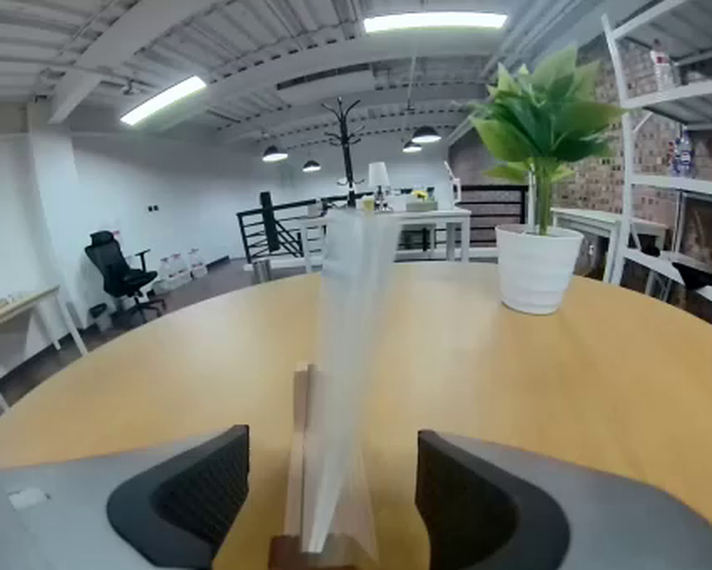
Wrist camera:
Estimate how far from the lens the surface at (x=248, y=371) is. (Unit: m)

0.224 meters

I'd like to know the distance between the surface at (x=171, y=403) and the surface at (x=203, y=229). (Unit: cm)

568.5 centimeters

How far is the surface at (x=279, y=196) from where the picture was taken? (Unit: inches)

229.7 inches

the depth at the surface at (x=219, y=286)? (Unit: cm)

361.7 centimeters

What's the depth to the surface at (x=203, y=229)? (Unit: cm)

478.5 centimeters

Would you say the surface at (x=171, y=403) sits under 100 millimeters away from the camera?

no

